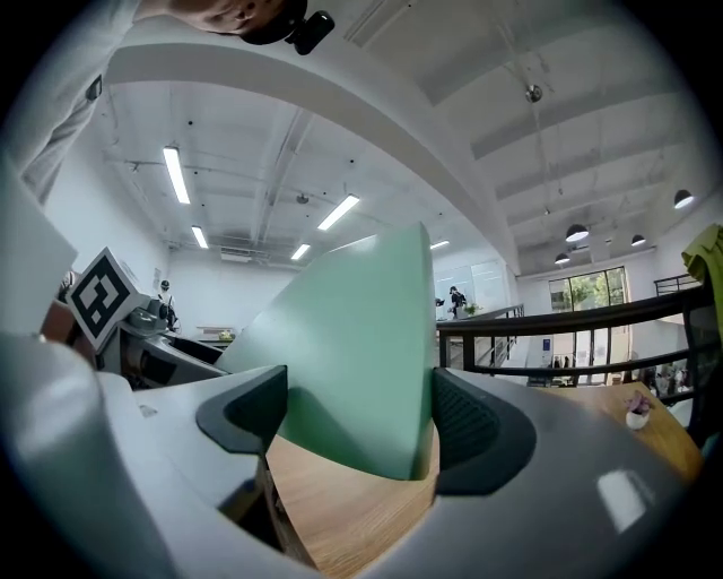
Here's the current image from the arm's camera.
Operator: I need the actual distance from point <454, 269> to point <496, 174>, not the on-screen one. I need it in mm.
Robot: 3157 mm
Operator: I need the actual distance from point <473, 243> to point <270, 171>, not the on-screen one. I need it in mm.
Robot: 5611 mm
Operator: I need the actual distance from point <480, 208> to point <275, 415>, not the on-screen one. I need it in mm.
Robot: 2306 mm
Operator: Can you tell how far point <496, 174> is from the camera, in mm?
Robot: 2575 mm
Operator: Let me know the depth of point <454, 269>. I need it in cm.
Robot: 518 cm
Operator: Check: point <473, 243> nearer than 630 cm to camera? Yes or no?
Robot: yes
